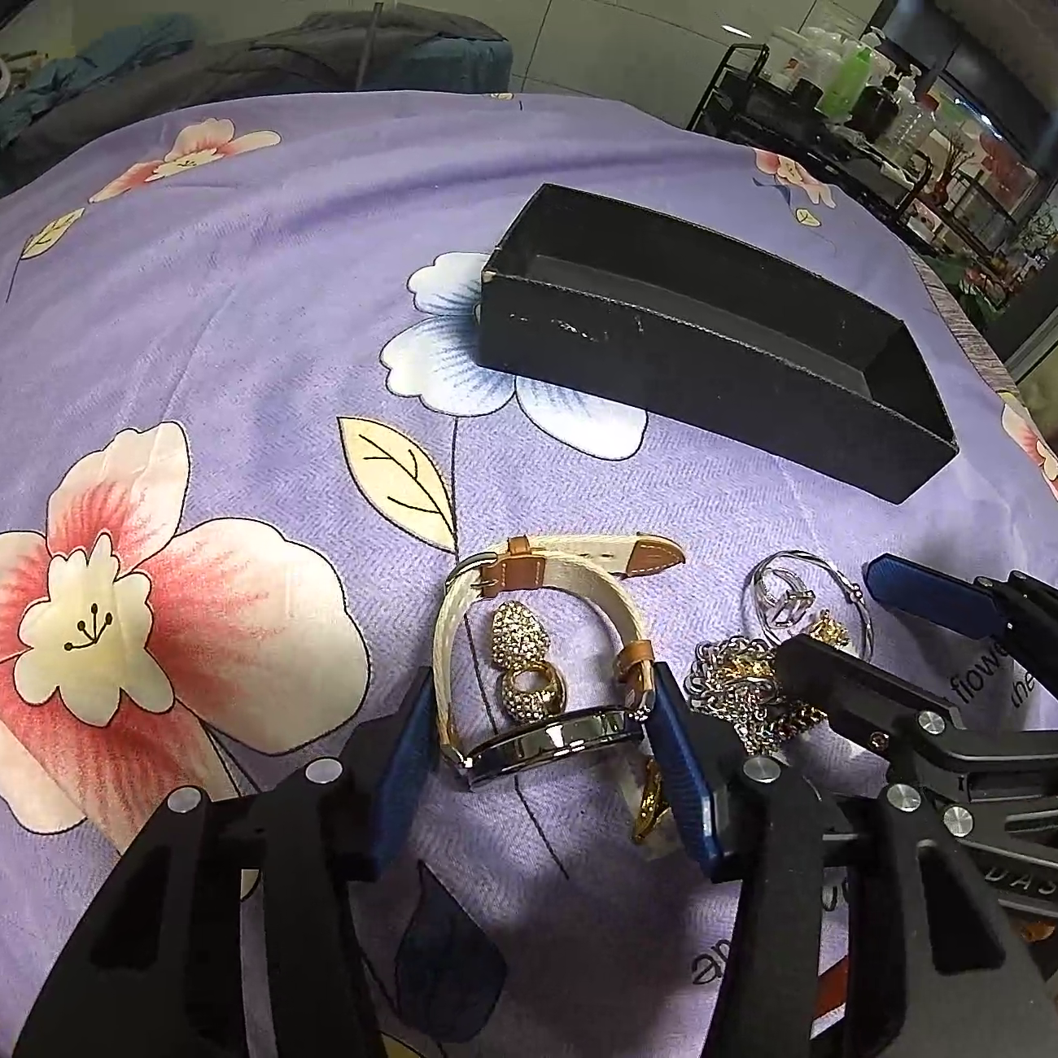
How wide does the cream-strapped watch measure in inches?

2.1

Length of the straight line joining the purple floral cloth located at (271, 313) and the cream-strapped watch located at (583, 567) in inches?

6.7

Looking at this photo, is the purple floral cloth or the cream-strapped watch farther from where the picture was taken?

purple floral cloth

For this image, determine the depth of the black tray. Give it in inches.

5.9

